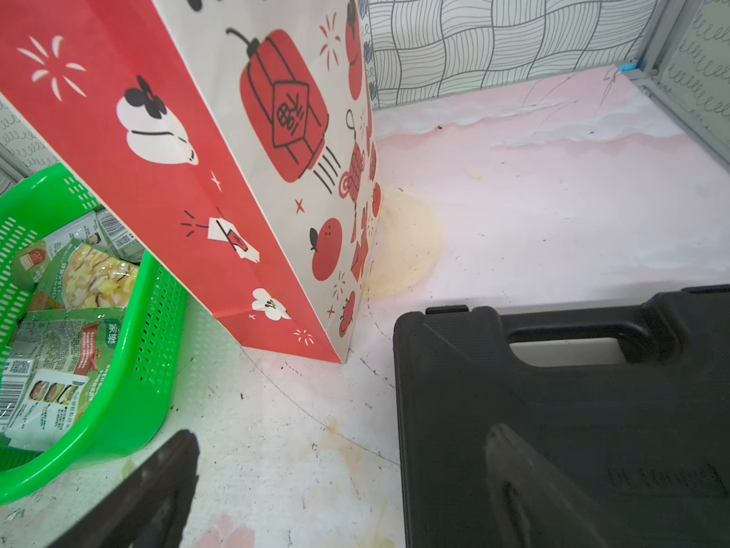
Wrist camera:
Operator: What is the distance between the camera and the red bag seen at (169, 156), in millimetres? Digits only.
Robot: 149
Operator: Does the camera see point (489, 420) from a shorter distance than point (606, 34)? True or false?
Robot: True.
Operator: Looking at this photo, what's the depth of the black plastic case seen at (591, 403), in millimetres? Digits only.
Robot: 174
